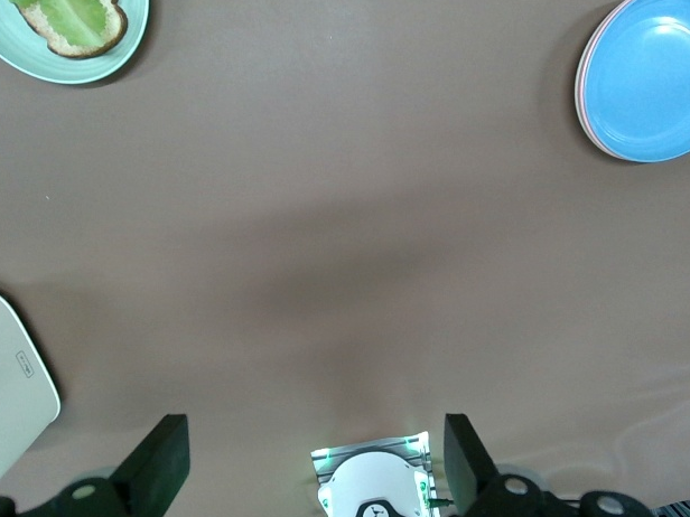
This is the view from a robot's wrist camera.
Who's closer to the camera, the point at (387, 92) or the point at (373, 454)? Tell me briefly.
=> Closer: the point at (387, 92)
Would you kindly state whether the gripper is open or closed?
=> The gripper is open.
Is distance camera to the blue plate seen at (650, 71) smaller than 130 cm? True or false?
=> True
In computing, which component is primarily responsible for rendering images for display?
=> The graphics processing unit (GPU).
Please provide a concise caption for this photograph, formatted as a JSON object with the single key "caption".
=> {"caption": "A robot's view of a tabletop with plates and a slice of bread topped with something green"}
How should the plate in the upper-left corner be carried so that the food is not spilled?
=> Keep it level and move slowly.
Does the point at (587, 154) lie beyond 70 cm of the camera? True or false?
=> False
